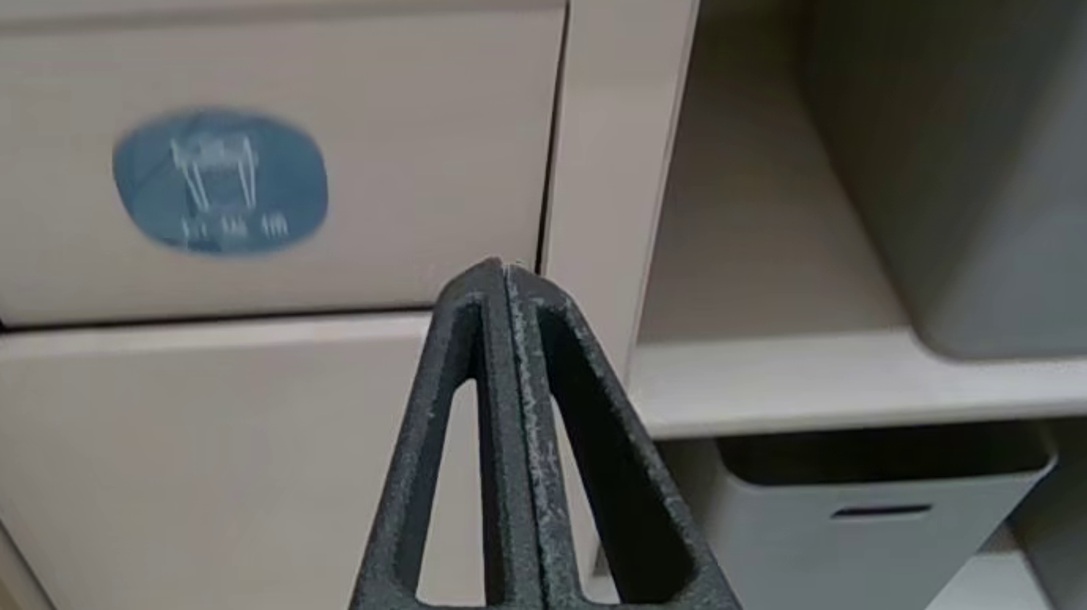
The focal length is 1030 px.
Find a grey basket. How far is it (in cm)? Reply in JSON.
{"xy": [846, 517], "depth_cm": 79.0}
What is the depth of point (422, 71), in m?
0.44
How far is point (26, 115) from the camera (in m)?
0.45
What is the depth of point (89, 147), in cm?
46.3
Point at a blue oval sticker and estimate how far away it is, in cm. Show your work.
Pixel: (221, 182)
Edges: (115, 182), (327, 182)
Span in pixels = 327 - 115 = 212 px
True span: about 10.0 cm
Distance from the camera = focal length * true span / span in pixels = 1030 * 10.0 / 212 = 48.6 cm
